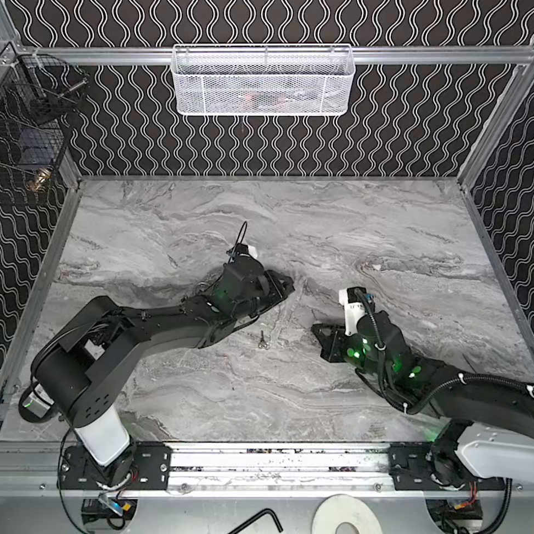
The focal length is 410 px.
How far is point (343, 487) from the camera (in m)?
0.751
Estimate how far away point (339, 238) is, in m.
1.101
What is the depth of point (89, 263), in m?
1.047
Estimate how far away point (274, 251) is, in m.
1.068
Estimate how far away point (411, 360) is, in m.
0.690
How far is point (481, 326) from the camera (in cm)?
94.1
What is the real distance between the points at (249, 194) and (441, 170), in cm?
59.0
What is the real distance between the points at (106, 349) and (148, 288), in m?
0.481
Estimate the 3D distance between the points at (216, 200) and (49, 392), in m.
0.767
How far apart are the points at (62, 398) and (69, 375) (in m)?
0.025
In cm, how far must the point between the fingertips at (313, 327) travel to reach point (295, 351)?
8.1
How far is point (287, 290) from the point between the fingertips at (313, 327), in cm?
10.1
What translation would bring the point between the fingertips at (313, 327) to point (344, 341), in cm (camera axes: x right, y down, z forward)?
4.2, 0.3, -9.9
